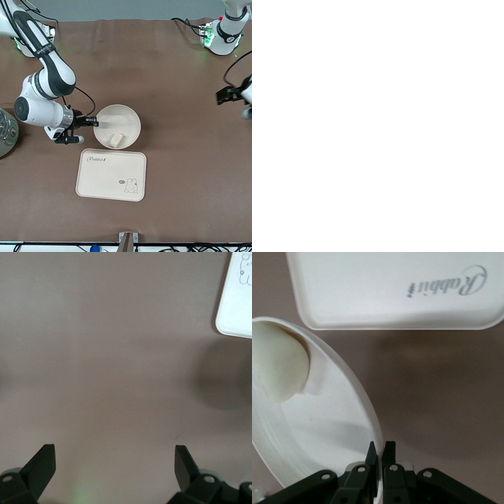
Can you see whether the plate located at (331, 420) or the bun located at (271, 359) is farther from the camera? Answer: plate
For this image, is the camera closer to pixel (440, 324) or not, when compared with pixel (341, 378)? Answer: no
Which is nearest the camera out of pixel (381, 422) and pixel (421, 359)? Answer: pixel (421, 359)
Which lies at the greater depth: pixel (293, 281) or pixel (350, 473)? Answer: pixel (293, 281)
